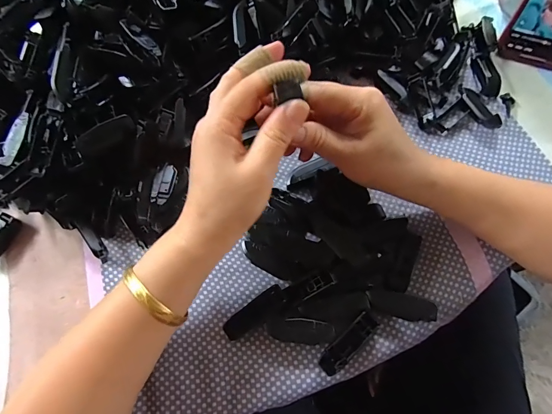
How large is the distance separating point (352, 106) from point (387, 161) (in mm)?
45

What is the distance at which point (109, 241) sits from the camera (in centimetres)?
30.3

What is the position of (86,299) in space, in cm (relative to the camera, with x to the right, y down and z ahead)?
(-16.3, 7.9, 28.2)

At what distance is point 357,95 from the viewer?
23.3 cm

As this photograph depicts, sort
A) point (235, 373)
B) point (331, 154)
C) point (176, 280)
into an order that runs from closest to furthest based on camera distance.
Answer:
point (176, 280) < point (331, 154) < point (235, 373)

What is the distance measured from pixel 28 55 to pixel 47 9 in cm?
4.4

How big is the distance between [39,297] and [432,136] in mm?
392

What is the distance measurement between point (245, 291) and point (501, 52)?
37.3cm

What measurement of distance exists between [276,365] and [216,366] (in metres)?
0.047

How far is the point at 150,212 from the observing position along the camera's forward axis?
282mm

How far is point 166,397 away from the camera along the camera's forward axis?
258 mm

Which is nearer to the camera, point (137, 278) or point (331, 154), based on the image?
point (137, 278)

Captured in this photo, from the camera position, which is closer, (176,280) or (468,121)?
(176,280)

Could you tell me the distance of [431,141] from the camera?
13.62 inches

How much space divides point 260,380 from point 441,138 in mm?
281

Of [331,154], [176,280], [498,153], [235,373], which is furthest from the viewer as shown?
[498,153]

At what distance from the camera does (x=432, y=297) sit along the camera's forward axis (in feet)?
0.952

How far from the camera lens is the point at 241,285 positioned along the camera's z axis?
29.1cm

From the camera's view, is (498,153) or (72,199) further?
(498,153)

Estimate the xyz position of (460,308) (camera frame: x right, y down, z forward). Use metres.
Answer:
(0.152, 0.085, 0.291)

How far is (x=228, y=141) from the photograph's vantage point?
0.203 metres

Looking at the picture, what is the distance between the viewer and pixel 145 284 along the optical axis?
21.1 cm

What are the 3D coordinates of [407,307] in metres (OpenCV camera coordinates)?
(0.105, 0.080, 0.279)
